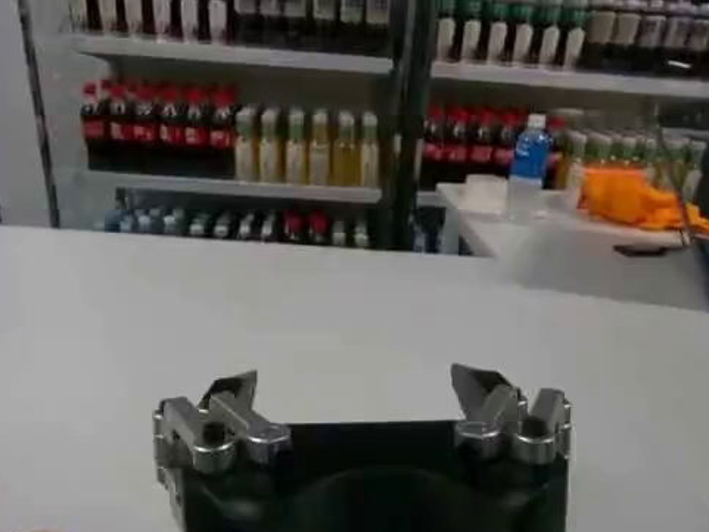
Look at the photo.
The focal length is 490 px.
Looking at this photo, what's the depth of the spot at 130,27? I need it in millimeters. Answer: 1314 millimeters.
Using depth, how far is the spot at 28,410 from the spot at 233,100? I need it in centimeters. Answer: 122.0 centimeters.
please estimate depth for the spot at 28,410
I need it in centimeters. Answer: 36.0 centimeters.
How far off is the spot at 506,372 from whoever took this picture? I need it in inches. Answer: 18.2 inches.
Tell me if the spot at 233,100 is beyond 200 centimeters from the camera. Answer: No.
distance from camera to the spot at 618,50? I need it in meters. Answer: 1.405 meters.
